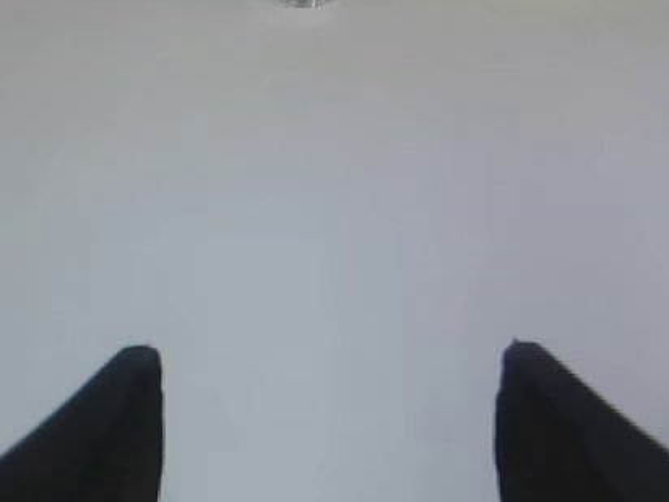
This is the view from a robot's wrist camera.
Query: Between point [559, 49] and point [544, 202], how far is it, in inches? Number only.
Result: 4.4
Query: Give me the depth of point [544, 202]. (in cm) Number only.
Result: 40.0
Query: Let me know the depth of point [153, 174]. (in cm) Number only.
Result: 44.3
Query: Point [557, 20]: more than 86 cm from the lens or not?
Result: no
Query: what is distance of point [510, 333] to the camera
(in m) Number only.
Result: 0.364
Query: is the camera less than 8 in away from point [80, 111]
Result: no
